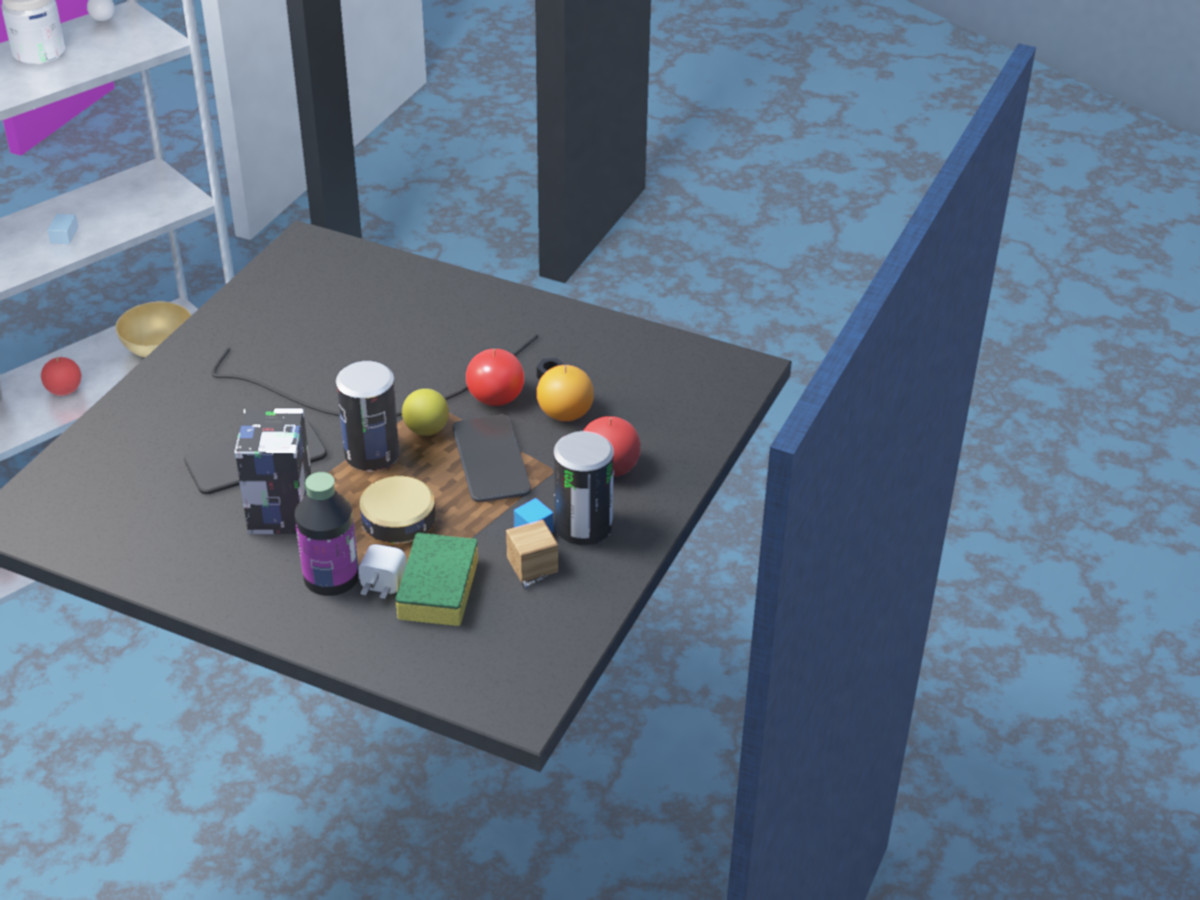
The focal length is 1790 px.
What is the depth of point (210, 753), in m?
2.953
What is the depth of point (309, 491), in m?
1.897
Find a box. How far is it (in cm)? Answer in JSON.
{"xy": [272, 468], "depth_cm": 198.0}
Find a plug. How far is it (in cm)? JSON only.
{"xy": [382, 570], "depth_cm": 195.1}
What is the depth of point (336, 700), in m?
3.044
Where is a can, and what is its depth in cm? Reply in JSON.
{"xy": [583, 488], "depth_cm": 197.4}
